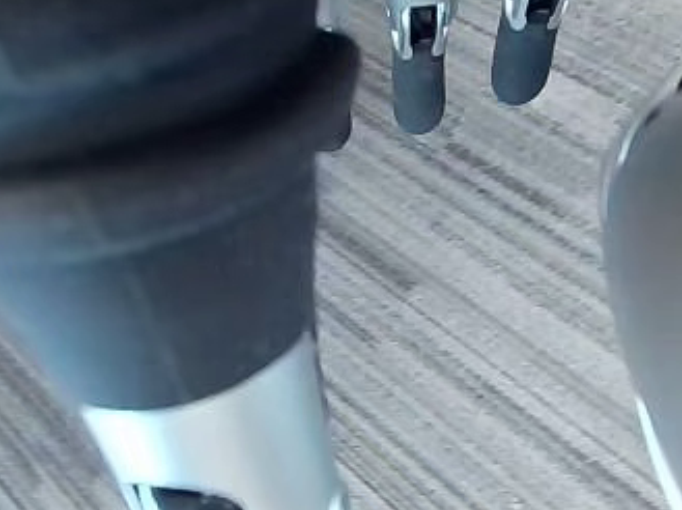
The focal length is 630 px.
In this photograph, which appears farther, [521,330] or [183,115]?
[521,330]

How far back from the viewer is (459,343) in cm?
57.4

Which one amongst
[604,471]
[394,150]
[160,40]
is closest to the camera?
[160,40]

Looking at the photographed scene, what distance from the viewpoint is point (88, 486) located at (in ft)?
2.365

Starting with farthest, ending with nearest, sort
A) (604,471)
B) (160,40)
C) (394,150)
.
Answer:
(394,150)
(604,471)
(160,40)

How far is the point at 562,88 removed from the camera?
567 millimetres

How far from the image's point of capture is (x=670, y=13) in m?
0.543

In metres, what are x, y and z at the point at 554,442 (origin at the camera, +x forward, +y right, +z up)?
(0.536, 0.181, -0.161)

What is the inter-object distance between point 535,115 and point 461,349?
0.219m

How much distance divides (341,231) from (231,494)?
1.895ft

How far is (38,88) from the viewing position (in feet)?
0.130

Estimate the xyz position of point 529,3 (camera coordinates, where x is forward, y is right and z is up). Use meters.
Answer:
(0.157, 0.045, 0.060)

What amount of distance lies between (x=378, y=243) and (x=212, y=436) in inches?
22.21

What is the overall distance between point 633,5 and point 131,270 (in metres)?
0.608

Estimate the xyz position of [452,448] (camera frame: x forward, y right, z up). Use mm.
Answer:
(566, 101, -177)

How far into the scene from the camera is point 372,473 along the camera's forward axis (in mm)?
592

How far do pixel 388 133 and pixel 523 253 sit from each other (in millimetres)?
175

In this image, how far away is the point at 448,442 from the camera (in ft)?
1.865

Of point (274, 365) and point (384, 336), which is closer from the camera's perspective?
point (274, 365)

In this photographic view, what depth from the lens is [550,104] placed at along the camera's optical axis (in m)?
0.570

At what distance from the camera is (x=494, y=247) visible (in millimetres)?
572

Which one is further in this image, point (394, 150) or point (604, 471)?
point (394, 150)

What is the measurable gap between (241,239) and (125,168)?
11 millimetres
